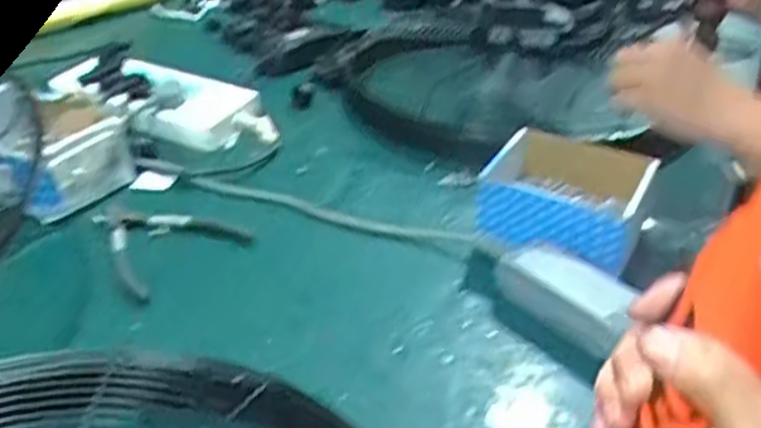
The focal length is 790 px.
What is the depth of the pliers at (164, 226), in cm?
71.3
